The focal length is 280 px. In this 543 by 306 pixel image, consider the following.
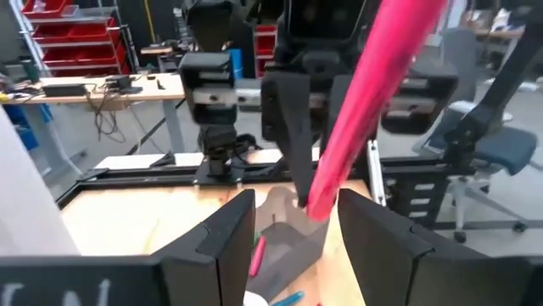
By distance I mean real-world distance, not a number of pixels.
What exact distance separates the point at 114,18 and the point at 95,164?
8.096ft

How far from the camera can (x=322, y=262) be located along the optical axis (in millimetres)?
479

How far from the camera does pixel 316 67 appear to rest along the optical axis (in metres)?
0.181

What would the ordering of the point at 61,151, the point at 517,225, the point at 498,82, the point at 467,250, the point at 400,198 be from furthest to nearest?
1. the point at 61,151
2. the point at 517,225
3. the point at 400,198
4. the point at 498,82
5. the point at 467,250

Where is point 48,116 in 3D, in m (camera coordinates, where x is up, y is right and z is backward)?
(0.362, -2.117, -2.555)

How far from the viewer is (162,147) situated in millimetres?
2827

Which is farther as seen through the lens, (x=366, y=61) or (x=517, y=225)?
(x=517, y=225)

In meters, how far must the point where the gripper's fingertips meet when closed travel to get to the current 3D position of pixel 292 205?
0.439

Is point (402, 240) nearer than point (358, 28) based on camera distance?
Yes

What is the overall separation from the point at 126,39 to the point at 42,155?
2108mm

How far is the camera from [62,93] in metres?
1.924

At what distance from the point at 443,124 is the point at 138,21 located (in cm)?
412.4

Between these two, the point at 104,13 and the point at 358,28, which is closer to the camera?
the point at 358,28

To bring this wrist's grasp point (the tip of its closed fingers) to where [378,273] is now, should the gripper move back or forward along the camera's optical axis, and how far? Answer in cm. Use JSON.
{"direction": "back", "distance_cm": 3.5}

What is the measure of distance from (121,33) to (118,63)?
422mm

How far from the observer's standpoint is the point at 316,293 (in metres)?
0.426

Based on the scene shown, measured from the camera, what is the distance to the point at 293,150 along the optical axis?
0.160 meters

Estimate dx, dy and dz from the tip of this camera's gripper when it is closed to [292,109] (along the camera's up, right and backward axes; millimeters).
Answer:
(47, 1, -59)

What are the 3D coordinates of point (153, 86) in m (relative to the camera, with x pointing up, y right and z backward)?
(0.502, -0.872, -1.991)

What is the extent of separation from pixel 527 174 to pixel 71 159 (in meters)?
4.102

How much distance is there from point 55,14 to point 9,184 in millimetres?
5116

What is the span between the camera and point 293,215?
21.40 inches

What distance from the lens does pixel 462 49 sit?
1.573 meters

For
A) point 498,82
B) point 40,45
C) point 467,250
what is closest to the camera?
point 467,250

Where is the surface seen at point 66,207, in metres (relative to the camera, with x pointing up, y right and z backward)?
(-0.125, -0.494, -0.648)

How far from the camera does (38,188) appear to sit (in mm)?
231

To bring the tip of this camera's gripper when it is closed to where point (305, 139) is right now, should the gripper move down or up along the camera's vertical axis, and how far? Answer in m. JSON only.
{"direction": "up", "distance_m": 0.028}
